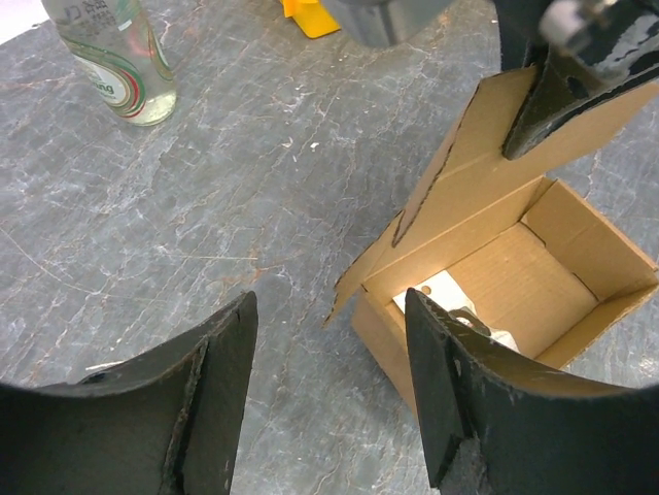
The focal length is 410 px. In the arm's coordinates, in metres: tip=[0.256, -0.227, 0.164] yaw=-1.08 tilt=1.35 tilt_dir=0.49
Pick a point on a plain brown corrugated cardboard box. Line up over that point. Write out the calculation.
Plain brown corrugated cardboard box: at (548, 272)
Spot straight below the gripper: (338, 377)
Offset right in the picture ≈ 0.165 m
Offset up in the picture ≈ 0.075 m
Picture right, in the arm's axes = (cos(yaw), sin(yaw)) = (cos(-1.08), sin(-1.08)) = (0.471, -0.882)
Picture up, in the arm's axes = (-sin(yaw), cos(yaw)) = (0.882, 0.471)
Move = offset right × picture right + offset up × picture up = 0.165 × (0.471, -0.882) + 0.075 × (0.882, 0.471) = (0.144, -0.110) m
Target = tip + move = (0.256, -0.227) + (0.144, -0.110) = (0.400, -0.337) m
Length of the move = √(0.144² + (-0.110)²) = 0.181 m
Lined up already (within 0.02 m)? 0.181 ≥ 0.02, so no
